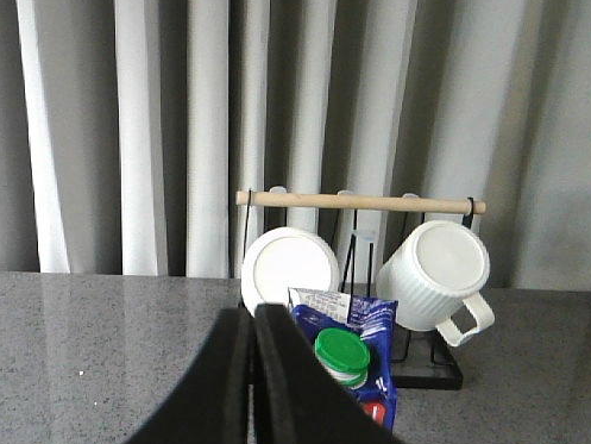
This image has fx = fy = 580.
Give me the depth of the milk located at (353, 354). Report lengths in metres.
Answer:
About 0.312 metres from the camera.
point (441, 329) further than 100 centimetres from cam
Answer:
no
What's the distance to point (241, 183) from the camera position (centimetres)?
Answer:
Point (241, 183) sits about 70.0 centimetres away.
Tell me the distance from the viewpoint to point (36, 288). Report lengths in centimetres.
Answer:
That's 70.4 centimetres.
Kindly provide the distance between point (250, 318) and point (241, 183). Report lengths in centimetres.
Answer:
Around 59.5 centimetres.
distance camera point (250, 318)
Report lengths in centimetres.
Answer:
Approximately 11.1 centimetres.
